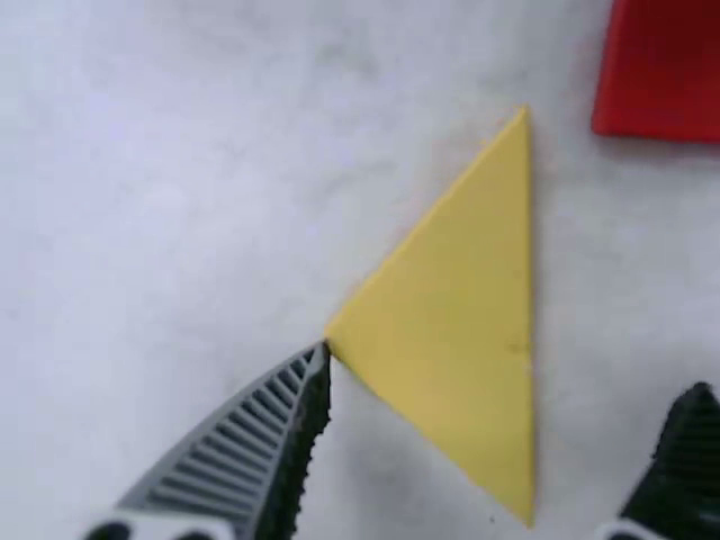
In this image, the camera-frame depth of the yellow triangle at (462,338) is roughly 11.6 centimetres.
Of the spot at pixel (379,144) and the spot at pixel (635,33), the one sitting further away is the spot at pixel (379,144).
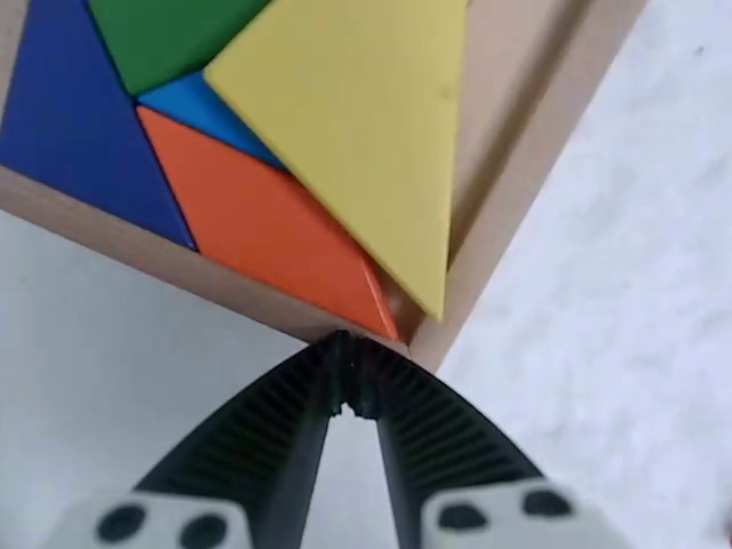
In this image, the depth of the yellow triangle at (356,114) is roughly 10.2 centimetres.
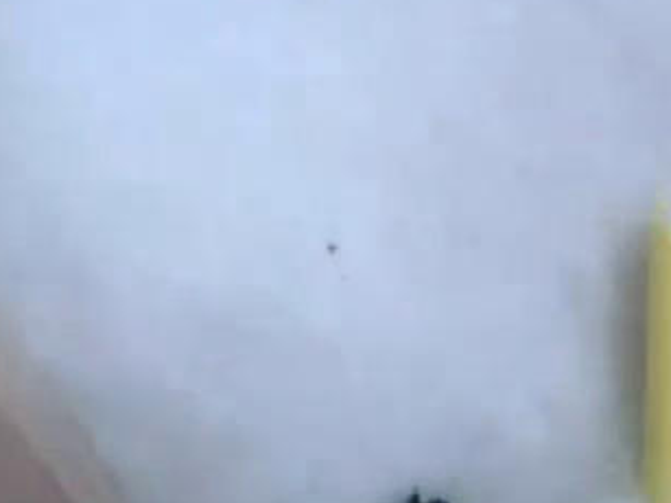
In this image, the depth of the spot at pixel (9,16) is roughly 10.8 centimetres.
